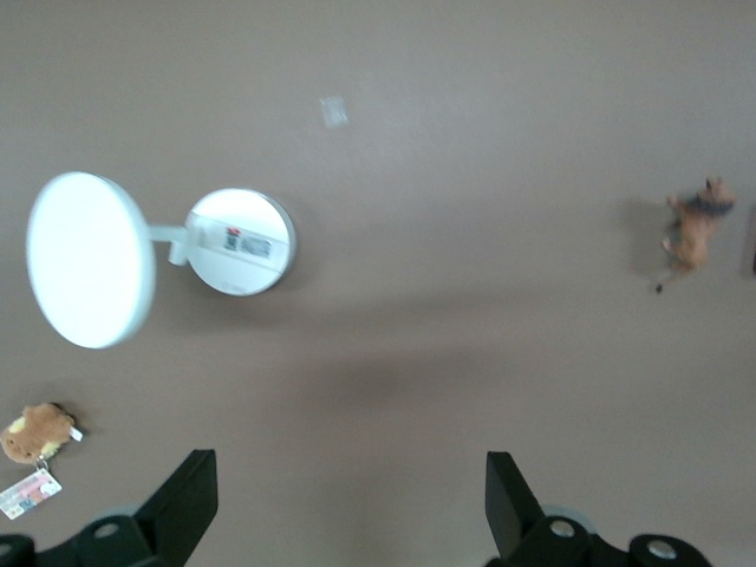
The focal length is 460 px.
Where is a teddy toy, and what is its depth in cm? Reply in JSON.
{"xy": [37, 432], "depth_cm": 55.2}
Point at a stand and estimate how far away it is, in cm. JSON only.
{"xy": [241, 239], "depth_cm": 50.7}
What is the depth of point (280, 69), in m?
0.50
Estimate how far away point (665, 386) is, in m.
0.56
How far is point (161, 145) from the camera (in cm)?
51.7
